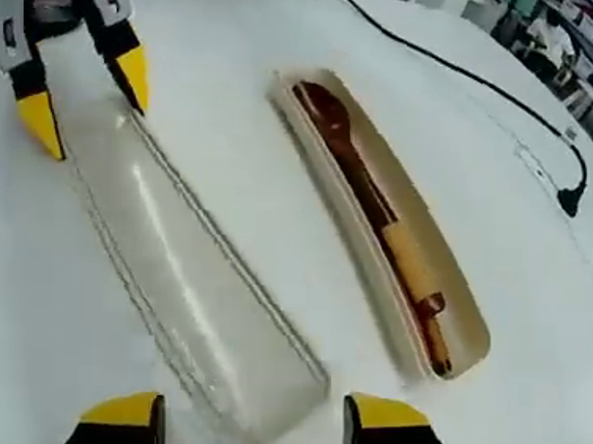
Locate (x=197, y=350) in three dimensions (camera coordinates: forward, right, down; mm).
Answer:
(134, -42, 56)

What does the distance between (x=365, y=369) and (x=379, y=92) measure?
0.825 feet

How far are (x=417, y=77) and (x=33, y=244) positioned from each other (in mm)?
398

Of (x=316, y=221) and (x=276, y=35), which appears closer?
(x=316, y=221)

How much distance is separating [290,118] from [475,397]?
0.215 metres

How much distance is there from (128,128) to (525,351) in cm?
31.6

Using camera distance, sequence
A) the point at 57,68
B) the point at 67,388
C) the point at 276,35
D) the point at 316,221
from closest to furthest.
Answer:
the point at 67,388, the point at 316,221, the point at 57,68, the point at 276,35

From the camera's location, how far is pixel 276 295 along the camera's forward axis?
0.159m

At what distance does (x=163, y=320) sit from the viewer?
137mm

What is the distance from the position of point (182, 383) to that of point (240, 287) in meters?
0.054

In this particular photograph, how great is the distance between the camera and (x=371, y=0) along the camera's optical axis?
530 millimetres

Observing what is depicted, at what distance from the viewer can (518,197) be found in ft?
0.914

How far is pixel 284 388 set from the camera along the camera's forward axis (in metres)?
0.135

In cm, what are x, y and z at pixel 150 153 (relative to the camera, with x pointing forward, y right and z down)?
(18.8, -8.8, -4.4)

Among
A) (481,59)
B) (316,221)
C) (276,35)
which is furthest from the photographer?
(481,59)

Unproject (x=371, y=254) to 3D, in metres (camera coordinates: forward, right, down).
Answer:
(0.171, 0.039, 0.016)

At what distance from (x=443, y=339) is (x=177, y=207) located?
160 mm

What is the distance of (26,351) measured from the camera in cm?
10.6

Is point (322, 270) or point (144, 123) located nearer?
point (322, 270)

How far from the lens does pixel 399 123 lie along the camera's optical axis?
276 mm

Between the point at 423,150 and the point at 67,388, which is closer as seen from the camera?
the point at 67,388

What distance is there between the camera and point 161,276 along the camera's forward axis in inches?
5.83

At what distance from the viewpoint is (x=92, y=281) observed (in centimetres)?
13.6
